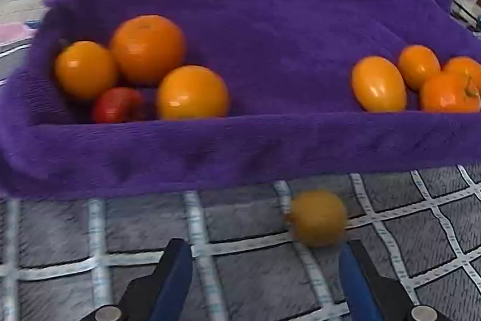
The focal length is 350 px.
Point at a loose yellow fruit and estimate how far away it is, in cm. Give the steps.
Position in the image: (318, 219)
Endpoints: (287, 221), (347, 217)
Size in pixels = √((347 - 287)² + (221 - 217)²) = 60 px
True size ≈ 2.5 cm
Distance = focal length · true size / size in pixels = 350 · 2.5 / 60 = 14.6 cm
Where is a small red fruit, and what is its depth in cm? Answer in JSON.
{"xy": [116, 105], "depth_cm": 14.5}
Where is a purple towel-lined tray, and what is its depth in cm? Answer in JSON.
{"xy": [272, 151], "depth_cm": 14.6}
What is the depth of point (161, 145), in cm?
12.7
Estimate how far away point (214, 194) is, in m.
0.152
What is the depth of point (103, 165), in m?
0.125
